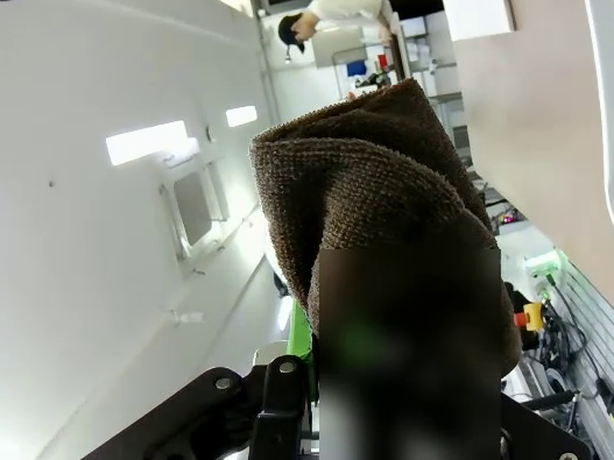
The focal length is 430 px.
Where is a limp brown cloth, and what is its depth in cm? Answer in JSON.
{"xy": [364, 174], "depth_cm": 11.1}
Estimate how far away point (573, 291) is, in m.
0.79
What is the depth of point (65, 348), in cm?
170.2
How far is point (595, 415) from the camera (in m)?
0.65
